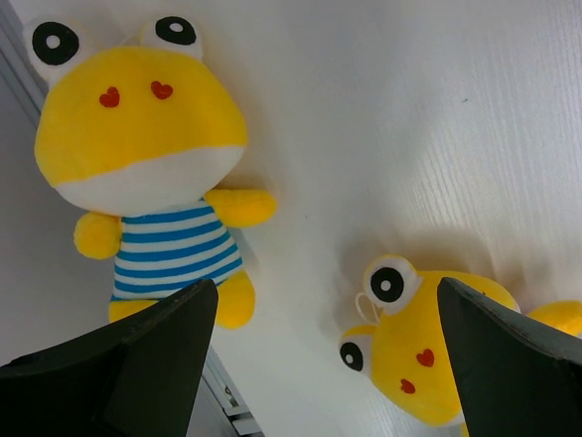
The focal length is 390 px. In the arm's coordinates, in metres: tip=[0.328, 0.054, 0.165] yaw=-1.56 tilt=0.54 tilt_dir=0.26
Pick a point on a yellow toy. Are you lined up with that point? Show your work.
Yellow toy: at (142, 131)
Spot straight below the gripper: (357, 197)
Gap right in the picture ≈ -0.106 m
Gap up in the picture ≈ 0.054 m
Picture right, in the arm's axes = (cos(yaw), sin(yaw)) = (cos(-1.56), sin(-1.56)) = (0.011, -1.000)
Picture up, in the arm's axes = (-sin(yaw), cos(yaw)) = (1.000, 0.011)
Move = gap right · picture right + gap up · picture up = -0.106 · (0.011, -1.000) + 0.054 · (1.000, 0.011) = (0.053, 0.107) m
New position = tip + move = (0.328, 0.054) + (0.053, 0.107) = (0.381, 0.161) m
Distance to move = √(0.053² + 0.107²) = 0.119 m
Lined up (within 0.02 m)? 0.119 ≥ 0.02, so no
